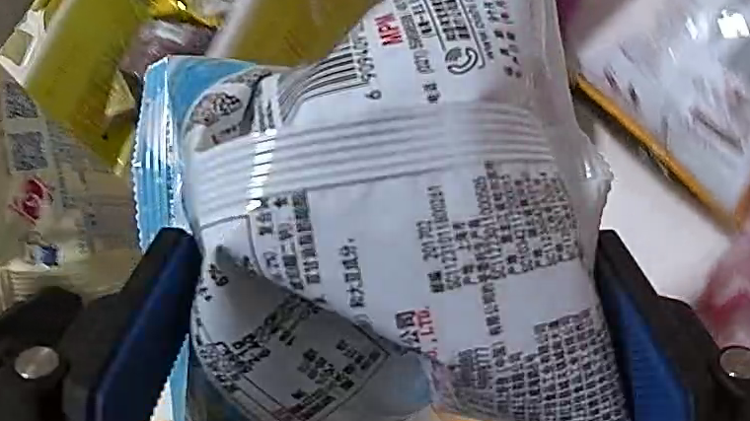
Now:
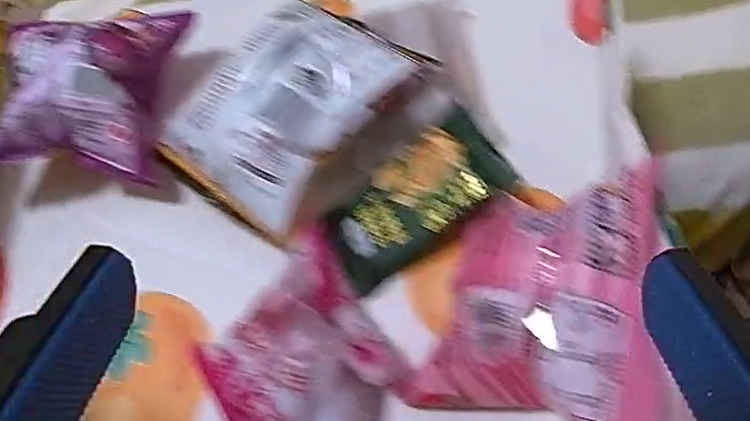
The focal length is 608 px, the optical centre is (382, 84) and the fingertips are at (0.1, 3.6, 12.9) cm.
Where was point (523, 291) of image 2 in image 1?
out of view
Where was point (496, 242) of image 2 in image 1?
out of view
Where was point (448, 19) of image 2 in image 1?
out of view
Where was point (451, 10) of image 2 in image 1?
out of view
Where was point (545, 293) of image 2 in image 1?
out of view
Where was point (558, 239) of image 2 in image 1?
out of view
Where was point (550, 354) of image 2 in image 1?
out of view
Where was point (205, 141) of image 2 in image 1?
[646, 85]
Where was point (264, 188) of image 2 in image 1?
[720, 152]
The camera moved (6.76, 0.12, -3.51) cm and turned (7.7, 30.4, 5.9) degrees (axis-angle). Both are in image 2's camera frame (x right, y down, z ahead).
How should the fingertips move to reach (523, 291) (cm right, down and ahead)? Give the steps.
Match in image 1: out of view, so can't triangulate
Depth by eye ≈ 19.5 cm
Right of the camera ≈ 4.8 cm
Down from the camera ≈ 7.1 cm
From the fingertips = (right, down, depth) − fingertips = (4.8, 7.1, 19.5) − (0.1, 3.6, 12.9) = (4.7, 3.5, 6.6) cm
Between the fingers? no
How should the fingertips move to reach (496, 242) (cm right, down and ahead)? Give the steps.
Match in image 1: out of view, so can't triangulate
Depth by eye ≈ 21.0 cm
Right of the camera ≈ 4.1 cm
Down from the camera ≈ 5.7 cm
From the fingertips = (right, down, depth) − fingertips = (4.1, 5.7, 21.0) − (0.1, 3.6, 12.9) = (4.0, 2.1, 8.1) cm
Between the fingers? no
